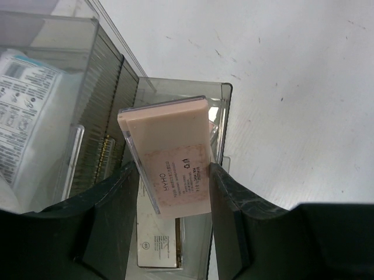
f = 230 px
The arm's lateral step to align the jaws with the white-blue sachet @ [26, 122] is 11.6 centimetres to the left.
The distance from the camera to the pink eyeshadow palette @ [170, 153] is 13.1 centimetres.
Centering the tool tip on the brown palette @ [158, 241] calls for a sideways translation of 2.2 centimetres to the left.
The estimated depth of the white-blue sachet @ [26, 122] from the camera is 17.6 centimetres.
